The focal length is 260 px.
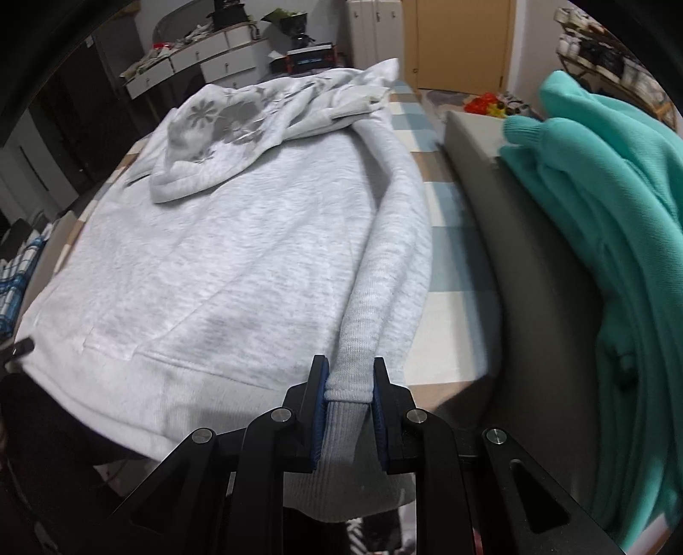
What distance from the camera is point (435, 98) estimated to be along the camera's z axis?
134.1 cm

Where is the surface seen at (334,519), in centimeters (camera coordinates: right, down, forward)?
(-0.6, 10.2, 8.7)

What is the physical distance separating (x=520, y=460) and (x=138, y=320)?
0.24m

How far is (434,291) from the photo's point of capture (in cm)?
16.7

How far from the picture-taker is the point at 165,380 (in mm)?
135

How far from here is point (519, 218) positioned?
0.14m

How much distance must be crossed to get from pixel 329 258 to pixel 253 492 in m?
0.14

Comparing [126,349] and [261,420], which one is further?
[126,349]

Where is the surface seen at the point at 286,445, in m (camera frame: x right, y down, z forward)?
(-0.019, 0.046, 0.070)

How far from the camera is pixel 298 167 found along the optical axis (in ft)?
0.79

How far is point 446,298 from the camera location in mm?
164

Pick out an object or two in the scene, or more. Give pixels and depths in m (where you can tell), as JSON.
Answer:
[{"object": "teal garment", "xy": [606, 214]}, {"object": "hood", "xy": [222, 128], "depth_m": 0.270}, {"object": "thicker sleeve cuff", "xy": [344, 423], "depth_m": 0.098}, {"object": "grey hoodie", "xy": [239, 273], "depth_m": 0.171}, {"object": "grey cushion", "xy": [504, 222], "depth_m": 0.152}]

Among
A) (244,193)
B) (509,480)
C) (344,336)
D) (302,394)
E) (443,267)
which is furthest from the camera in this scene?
(244,193)

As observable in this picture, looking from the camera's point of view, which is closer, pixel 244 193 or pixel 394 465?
pixel 394 465

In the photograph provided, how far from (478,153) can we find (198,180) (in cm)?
28.3

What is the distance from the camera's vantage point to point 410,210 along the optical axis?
6.38 inches

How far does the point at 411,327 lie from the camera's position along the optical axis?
0.14 meters

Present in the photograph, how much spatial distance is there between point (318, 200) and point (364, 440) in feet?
0.58
